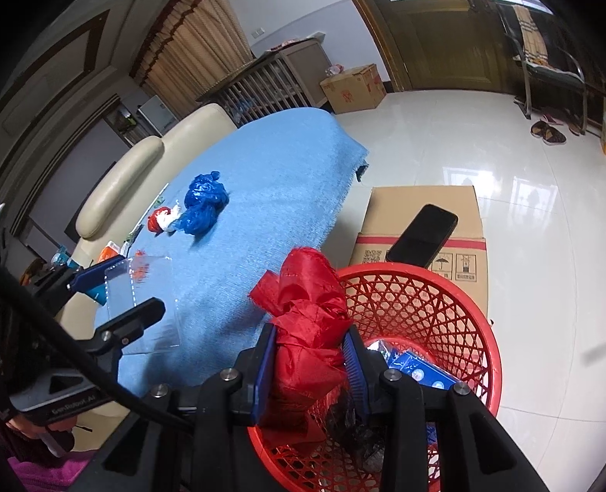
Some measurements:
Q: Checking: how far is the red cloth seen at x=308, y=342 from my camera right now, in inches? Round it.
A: 4
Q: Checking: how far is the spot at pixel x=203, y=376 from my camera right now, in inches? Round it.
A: 8
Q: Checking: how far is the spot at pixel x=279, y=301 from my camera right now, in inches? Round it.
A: 5
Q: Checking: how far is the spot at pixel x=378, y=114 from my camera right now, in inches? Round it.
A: 71
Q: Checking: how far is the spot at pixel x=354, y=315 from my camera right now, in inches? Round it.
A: 11
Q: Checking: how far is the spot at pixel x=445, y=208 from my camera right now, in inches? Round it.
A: 15
